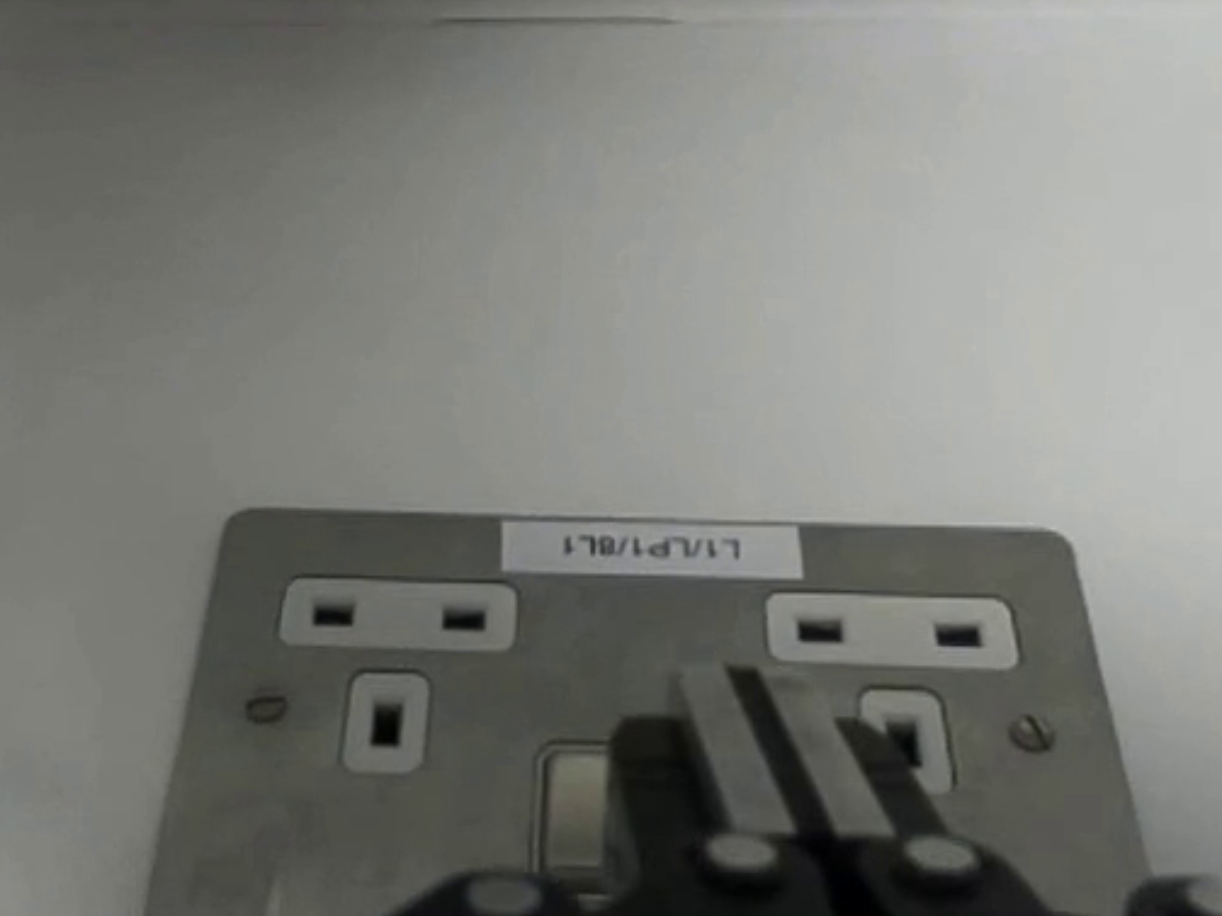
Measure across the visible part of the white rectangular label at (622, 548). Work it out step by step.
True size ≈ 5.1 cm
Edges: (503, 545), (802, 553)
Apparent size = √((802 - 503)² + (553 - 545)²) = 299 px
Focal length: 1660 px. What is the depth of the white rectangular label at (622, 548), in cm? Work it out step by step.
Distance from the camera = focal length × true size / apparent size = 1660 × 5.1 / 299 = 28.3 cm
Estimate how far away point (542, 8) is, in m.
0.396
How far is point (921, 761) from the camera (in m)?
0.256
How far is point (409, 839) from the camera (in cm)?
25.3
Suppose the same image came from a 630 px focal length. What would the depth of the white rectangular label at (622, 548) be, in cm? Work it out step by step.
Distance from the camera = focal length × true size / apparent size = 630 × 5.1 / 299 = 10.7 cm
